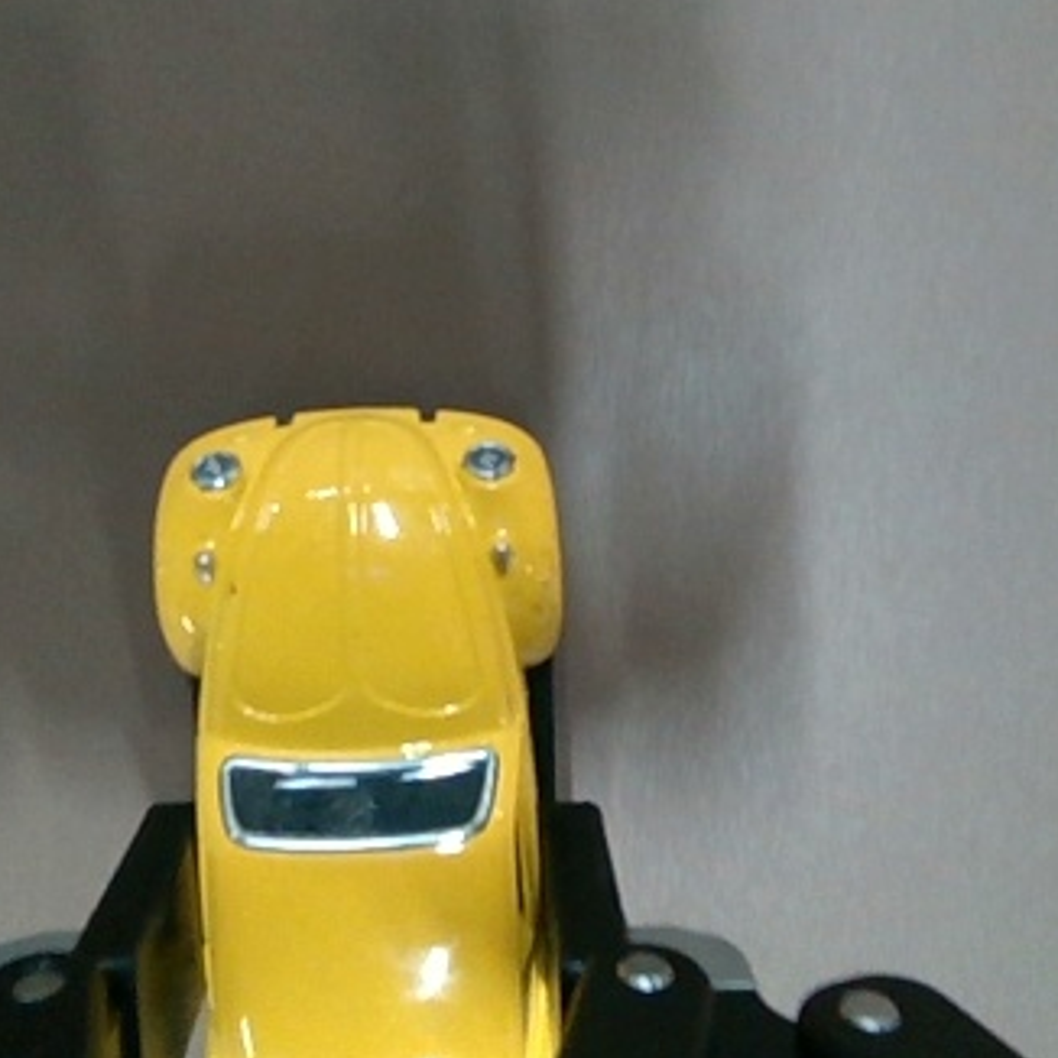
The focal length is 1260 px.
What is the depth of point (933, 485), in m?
0.161
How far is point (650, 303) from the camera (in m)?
0.157
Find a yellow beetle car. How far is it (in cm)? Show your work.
Position in the image: (355, 559)
Edges: (196, 793), (537, 793)
Apparent span = 537 − 196 = 341 px
Actual span ≈ 3.6 cm
Distance from the camera = focal length × actual span / apparent span = 1260 × 3.6 / 341 = 13.3 cm
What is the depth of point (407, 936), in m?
0.127
